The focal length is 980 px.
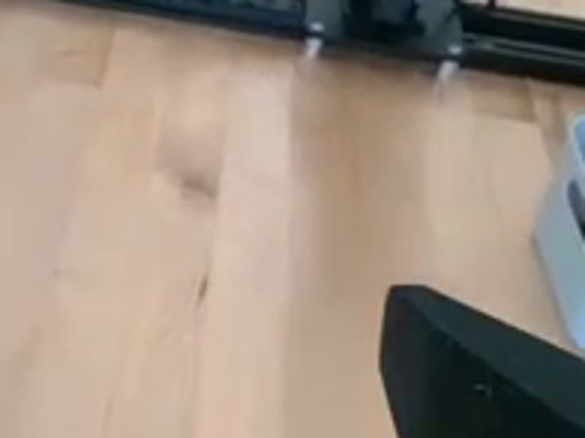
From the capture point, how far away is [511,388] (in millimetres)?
87

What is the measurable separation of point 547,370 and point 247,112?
0.646m

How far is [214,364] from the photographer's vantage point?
55.4 cm

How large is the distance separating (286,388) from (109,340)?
0.331 ft

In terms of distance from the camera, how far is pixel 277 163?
0.691m

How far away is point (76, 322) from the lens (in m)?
0.550

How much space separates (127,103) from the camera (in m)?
0.703

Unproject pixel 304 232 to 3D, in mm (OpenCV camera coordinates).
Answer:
(5, 8, 647)

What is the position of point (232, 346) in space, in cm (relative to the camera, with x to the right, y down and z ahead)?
(-3.6, 7.2, 56.6)

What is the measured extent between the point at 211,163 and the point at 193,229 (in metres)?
0.067

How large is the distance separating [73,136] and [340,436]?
10.81 inches

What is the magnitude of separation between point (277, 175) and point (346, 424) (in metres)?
0.198

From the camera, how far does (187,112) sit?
712 mm

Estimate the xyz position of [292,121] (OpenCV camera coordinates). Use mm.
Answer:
(-3, -72, 729)

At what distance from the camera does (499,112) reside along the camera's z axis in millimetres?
792

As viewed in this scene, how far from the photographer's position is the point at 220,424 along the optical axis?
1.730 feet

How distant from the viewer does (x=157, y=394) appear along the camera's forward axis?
529 millimetres
